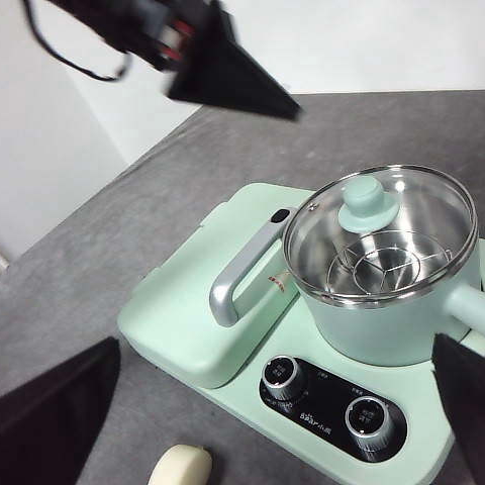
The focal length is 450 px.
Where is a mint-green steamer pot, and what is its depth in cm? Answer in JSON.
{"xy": [381, 245], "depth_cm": 39.8}
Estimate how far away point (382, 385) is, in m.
0.369
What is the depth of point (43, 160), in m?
1.481
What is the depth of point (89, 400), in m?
0.105
